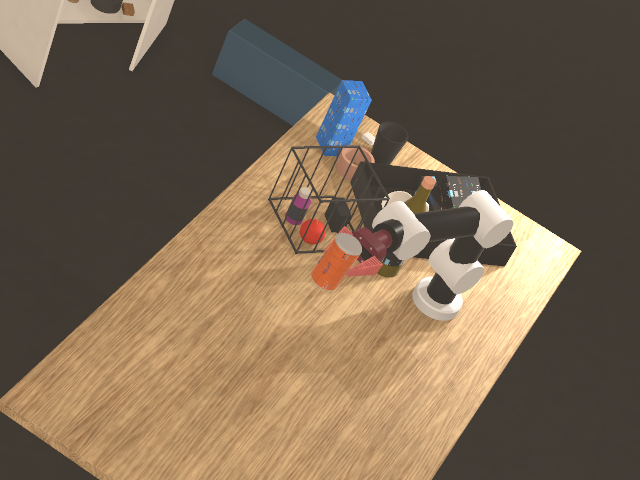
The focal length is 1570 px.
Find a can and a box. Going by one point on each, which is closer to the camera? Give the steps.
Can: at (336, 261), depth ≈ 338.2 cm
Box: at (343, 116), depth ≈ 407.8 cm
Comparison: 338.2 < 407.8
Closer to the camera: can
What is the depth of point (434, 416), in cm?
361.8
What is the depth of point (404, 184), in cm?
416.9
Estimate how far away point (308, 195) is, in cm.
387.2
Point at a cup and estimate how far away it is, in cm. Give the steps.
Position in the image: (388, 142)
Edges: (383, 163), (396, 124)
Size in the image = √((396 - 383)² + (163 - 124)²) = 41 px
Physical size ≈ 11.2 cm
Depth = focal length · physical size / size in the image = 1570 · 11.2 / 41 = 428.9 cm
